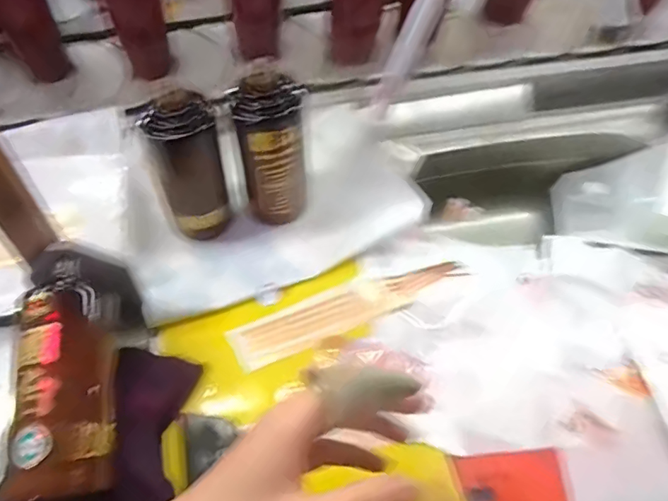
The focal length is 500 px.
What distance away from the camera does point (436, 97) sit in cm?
68.4

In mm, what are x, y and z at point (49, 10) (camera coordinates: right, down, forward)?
(-427, -362, 695)

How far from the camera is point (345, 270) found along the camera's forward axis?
1.822 ft

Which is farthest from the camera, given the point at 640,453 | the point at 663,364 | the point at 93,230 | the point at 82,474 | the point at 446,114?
the point at 446,114

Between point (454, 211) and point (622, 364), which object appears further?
point (454, 211)

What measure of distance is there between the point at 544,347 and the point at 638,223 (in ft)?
0.868

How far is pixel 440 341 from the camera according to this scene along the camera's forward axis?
0.519 meters

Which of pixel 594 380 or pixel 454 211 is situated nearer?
pixel 594 380

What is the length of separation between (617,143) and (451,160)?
0.219m

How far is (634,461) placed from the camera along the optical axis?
18.19 inches

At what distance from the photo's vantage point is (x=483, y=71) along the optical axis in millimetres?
737

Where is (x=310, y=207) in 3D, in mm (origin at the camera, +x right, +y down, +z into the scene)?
(-30, -51, 596)

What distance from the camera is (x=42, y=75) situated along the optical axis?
727 millimetres

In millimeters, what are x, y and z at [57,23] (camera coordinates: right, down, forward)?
(-431, -355, 723)

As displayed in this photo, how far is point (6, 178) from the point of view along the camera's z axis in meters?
0.364

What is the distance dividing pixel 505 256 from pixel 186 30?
56.9 cm

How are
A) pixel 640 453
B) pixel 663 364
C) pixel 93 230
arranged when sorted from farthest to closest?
pixel 93 230 → pixel 663 364 → pixel 640 453

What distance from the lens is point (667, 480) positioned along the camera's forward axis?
1.503 feet

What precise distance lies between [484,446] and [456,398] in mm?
47

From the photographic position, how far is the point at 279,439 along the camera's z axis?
256mm

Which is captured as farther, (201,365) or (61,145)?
(61,145)

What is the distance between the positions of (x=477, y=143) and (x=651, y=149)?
8.79 inches

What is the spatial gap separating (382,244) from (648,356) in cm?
27.0
